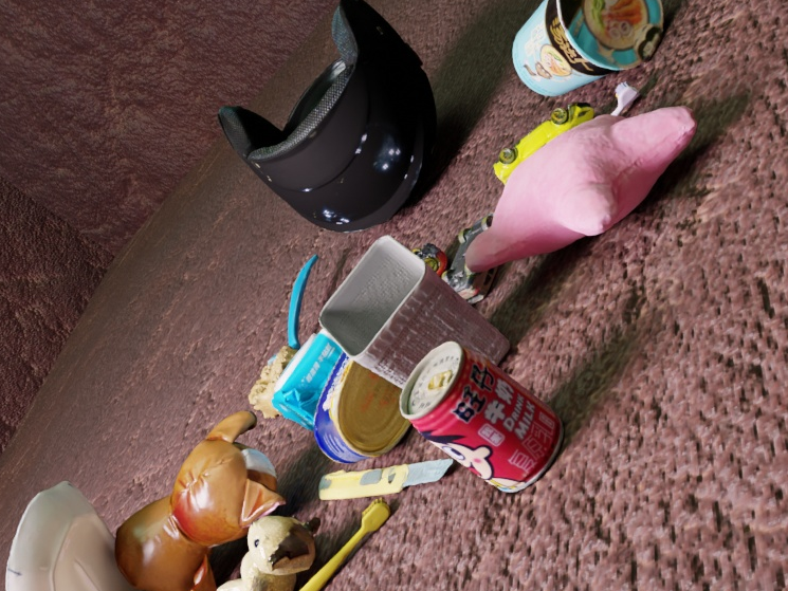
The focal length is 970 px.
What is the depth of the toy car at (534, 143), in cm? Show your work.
Opposite edges: (494, 173), (588, 103)
Real size across the line of sight ~ 10.7 cm
Apparent size = sqrt((588 - 494)**2 + (173 - 103)**2) = 117 px
Depth = focal length * real size / apparent size = 970 * 10.7 / 117 = 88.7 cm
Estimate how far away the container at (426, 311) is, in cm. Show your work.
Opposite edges: (372, 245), (501, 362)
Real size across the line of sight ~ 13.8 cm
Apparent size = sqrt((501 - 372)**2 + (362 - 245)**2) = 174 px
Depth = focal length * real size / apparent size = 970 * 13.8 / 174 = 76.9 cm
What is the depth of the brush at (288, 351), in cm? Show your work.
Opposite edges: (310, 256), (268, 419)
Real size across the line of sight ~ 20.2 cm
Apparent size = sqrt((310 - 268)**2 + (419 - 256)**2) = 168 px
Depth = focal length * real size / apparent size = 970 * 20.2 / 168 = 116.6 cm
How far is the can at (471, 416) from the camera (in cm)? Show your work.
Opposite edges: (415, 367), (550, 466)
Real size across the line of sight ~ 11.2 cm
Apparent size = sqrt((550 - 415)**2 + (466 - 367)**2) = 167 px
Depth = focal length * real size / apparent size = 970 * 11.2 / 167 = 65.1 cm
